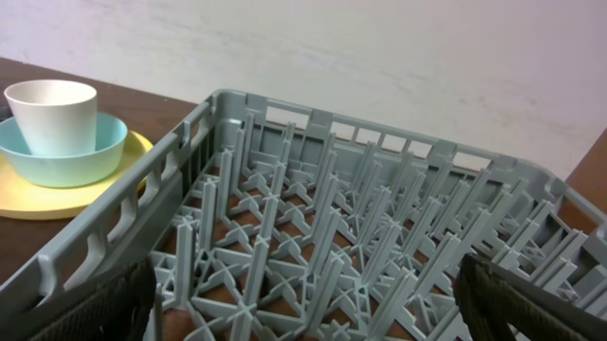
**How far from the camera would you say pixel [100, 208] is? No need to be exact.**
19 cm.

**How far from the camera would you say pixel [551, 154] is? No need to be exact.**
61 cm.

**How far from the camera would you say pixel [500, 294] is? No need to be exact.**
7 cm.

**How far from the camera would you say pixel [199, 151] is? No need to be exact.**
36 cm.

